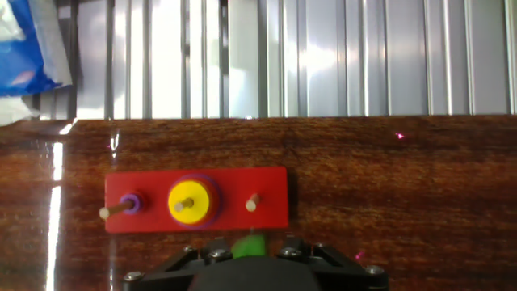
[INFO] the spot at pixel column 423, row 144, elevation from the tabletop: 0.0 cm
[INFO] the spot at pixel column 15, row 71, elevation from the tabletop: 6.8 cm
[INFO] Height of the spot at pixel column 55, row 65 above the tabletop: 4.8 cm
